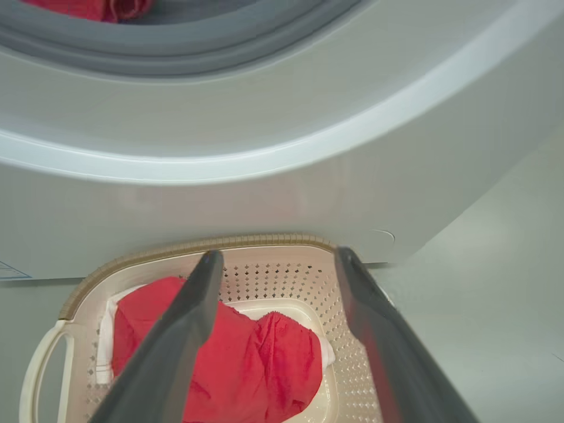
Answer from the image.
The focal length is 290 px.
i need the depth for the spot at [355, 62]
5.6 inches
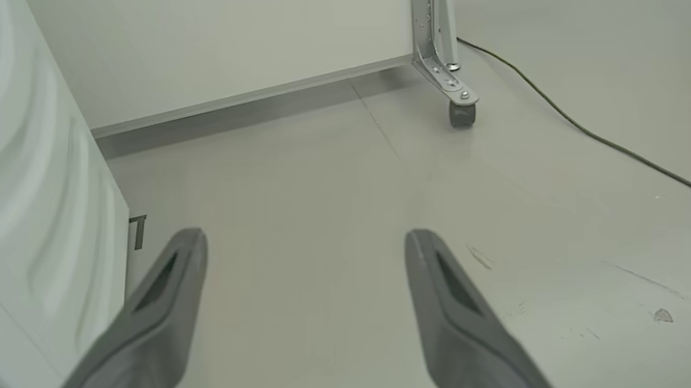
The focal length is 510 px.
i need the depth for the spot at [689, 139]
30.8 inches
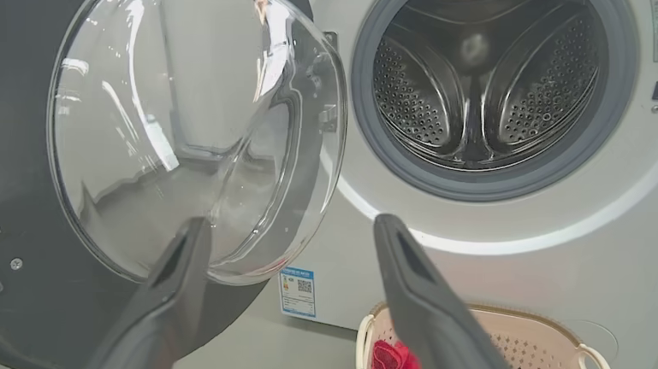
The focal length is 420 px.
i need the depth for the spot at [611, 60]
18.2 inches
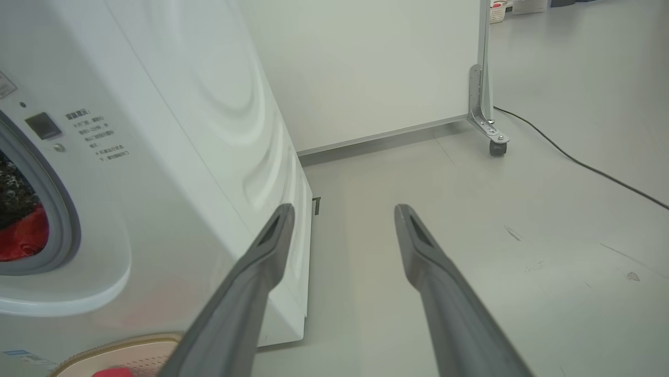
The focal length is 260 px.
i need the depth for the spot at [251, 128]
17.0 inches
